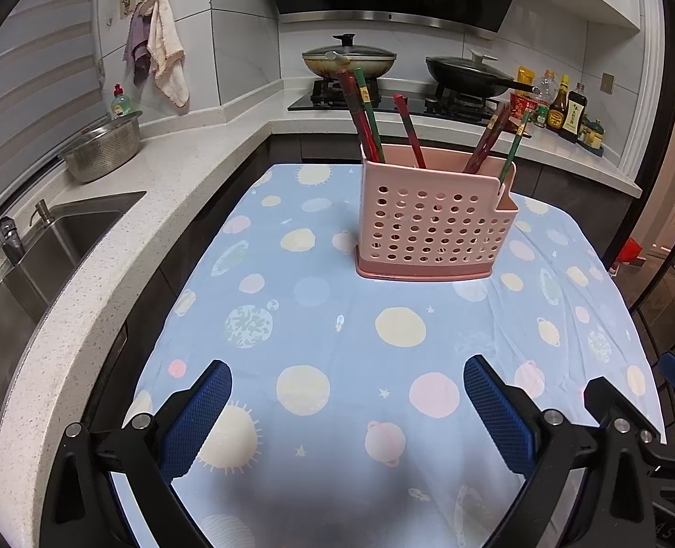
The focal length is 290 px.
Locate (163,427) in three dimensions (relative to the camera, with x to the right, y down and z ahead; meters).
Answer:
(-0.052, 0.045, 0.064)

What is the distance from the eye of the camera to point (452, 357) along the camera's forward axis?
264mm

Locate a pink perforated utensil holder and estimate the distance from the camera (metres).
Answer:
(430, 225), 0.284 metres

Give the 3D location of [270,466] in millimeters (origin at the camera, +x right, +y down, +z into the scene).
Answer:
(-56, 159, 193)

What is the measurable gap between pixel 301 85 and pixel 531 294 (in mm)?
1218

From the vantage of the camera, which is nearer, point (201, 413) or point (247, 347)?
point (201, 413)

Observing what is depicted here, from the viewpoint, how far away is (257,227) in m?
0.412

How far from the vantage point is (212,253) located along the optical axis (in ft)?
1.224

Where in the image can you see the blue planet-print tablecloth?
(326,327)

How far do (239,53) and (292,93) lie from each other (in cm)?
34.8

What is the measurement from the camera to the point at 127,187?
436 mm

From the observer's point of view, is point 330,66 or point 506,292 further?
point 330,66

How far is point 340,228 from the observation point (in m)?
0.403

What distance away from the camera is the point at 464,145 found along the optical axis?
0.647m

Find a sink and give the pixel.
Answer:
[43,262]

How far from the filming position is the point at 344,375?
0.837 feet

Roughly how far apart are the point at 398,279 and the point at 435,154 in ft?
0.507

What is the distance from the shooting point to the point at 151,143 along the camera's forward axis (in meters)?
0.640

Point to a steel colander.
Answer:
(104, 149)

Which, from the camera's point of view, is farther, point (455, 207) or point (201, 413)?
point (455, 207)

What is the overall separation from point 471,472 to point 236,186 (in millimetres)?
593
